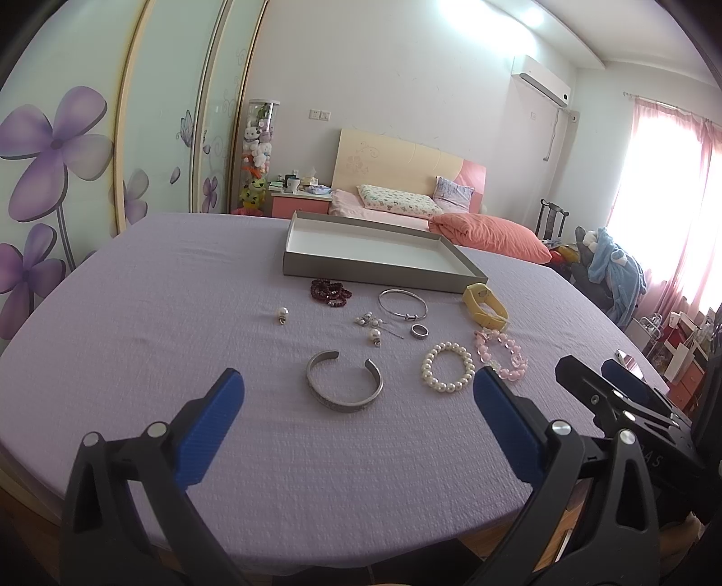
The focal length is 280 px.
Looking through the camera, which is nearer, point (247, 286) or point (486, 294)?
point (247, 286)

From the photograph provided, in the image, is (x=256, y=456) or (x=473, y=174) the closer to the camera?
(x=256, y=456)

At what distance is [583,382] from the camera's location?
107 mm

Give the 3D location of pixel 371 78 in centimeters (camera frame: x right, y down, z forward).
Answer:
(10.0, -183.1, 183.0)

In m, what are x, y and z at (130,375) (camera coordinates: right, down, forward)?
(-0.201, 0.072, 0.173)

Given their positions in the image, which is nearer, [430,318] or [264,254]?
[430,318]

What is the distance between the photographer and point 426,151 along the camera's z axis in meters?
2.211

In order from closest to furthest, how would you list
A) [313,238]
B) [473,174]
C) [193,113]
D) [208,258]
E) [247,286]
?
1. [247,286]
2. [208,258]
3. [313,238]
4. [193,113]
5. [473,174]

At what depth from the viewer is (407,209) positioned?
78.90 inches

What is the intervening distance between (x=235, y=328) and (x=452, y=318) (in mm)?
274

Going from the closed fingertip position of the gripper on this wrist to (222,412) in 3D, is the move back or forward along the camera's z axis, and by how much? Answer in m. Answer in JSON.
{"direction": "back", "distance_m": 0.046}

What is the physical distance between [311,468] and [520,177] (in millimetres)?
3354

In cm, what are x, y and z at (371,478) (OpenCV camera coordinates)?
(0.8, 12.8, 16.2)

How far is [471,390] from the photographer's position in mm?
253

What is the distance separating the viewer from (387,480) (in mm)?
162

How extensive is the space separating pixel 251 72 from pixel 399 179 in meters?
1.635

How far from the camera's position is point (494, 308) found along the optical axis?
0.388 meters

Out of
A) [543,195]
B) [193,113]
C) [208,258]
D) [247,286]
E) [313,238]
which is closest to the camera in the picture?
[247,286]

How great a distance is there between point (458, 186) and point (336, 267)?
2.358 m

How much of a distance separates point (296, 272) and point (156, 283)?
19.6 centimetres

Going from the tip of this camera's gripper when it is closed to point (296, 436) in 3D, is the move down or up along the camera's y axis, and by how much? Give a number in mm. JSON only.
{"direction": "down", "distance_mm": 69}

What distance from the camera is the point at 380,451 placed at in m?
0.182

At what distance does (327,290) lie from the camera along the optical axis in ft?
1.126

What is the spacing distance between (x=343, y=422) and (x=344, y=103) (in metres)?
2.425

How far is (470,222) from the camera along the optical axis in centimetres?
147.1

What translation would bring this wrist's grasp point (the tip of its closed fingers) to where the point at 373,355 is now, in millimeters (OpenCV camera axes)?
(14, 27, 142)

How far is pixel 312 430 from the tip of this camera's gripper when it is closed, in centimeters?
9.5
